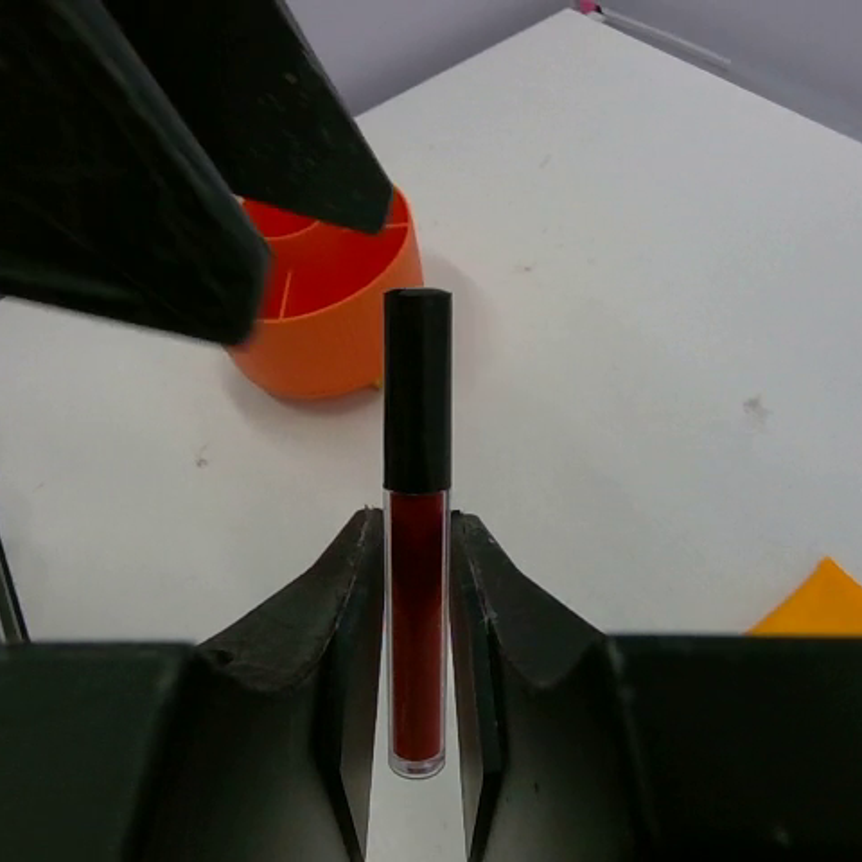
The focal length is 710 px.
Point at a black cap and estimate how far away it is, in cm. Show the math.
Position in the image: (415, 422)
Endpoints: (417, 290), (417, 492)
Span in the image = 492 - 290 = 202 px
Actual span ~ 3.8 cm
Depth = focal length * actual span / span in the image = 710 * 3.8 / 202 = 13.4 cm
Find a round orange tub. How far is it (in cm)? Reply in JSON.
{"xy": [316, 342], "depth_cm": 42.1}
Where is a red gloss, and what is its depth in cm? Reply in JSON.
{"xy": [415, 516], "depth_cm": 13.8}
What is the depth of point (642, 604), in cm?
37.0
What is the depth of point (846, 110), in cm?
59.8
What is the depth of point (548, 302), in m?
0.51
